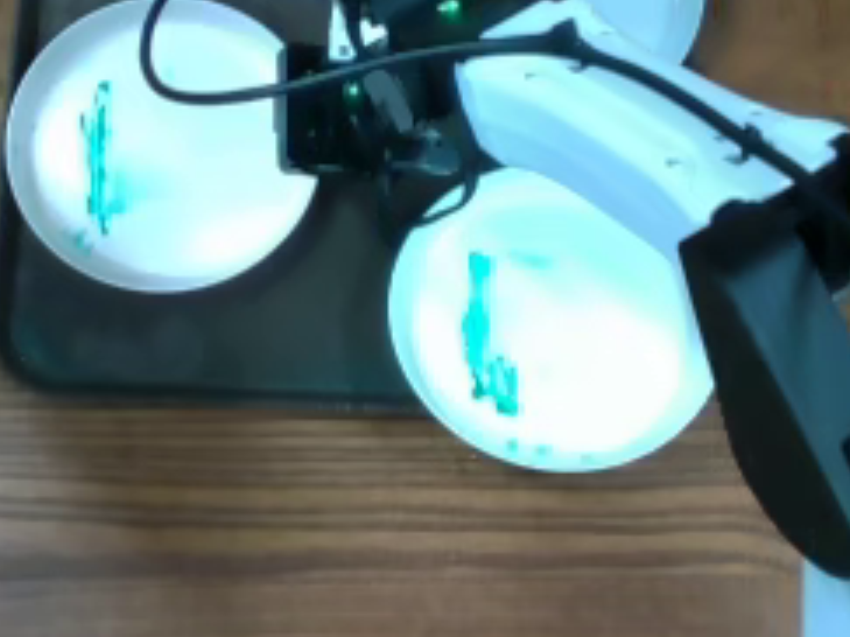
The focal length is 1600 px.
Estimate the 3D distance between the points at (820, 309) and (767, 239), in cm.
2.7
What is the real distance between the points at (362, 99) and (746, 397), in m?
0.332
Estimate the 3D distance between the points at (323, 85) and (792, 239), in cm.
38.5
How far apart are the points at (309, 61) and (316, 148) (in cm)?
4.7
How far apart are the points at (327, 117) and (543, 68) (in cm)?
23.2
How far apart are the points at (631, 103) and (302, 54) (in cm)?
29.1
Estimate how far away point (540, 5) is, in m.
0.658
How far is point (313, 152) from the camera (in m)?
0.834
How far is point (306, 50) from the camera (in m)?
0.842
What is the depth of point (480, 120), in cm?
66.2
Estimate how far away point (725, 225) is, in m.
0.498
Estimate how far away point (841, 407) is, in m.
0.488
